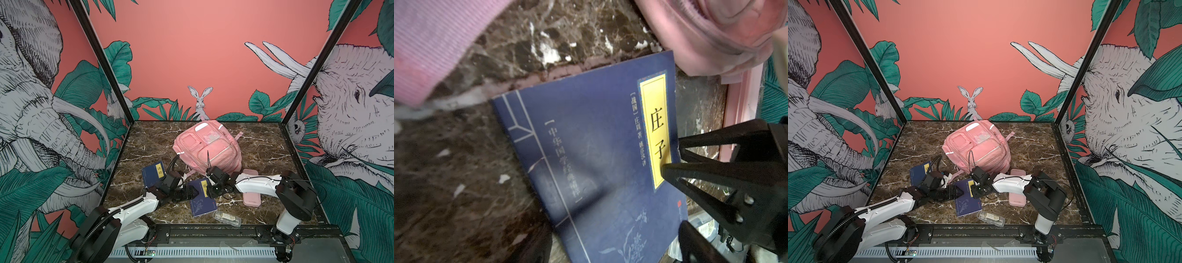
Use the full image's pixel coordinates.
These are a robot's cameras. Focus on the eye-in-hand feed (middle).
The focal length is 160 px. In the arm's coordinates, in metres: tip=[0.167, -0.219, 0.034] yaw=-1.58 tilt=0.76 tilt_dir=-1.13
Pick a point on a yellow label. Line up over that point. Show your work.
Yellow label: at (654, 124)
Going straight down, the gripper lands at: (594, 215)
Gap right in the picture ~ 0.061 m
Gap up in the picture ~ 0.054 m
Picture right, in the arm's axes = (cos(yaw), sin(yaw)) = (cos(-1.58), sin(-1.58)) = (-0.009, -1.000)
Picture up, in the arm's axes = (-sin(yaw), cos(yaw)) = (1.000, -0.009)
Move = gap right * picture right + gap up * picture up = 0.061 * (-0.009, -1.000) + 0.054 * (1.000, -0.009) = (0.053, -0.061) m
Target = tip + move = (0.167, -0.219) + (0.053, -0.061) = (0.220, -0.280) m
Length of the move = sqrt(0.053**2 + (-0.061)**2) = 0.081 m
Lined up already (within 0.02 m)? 0.081 >= 0.02, so no
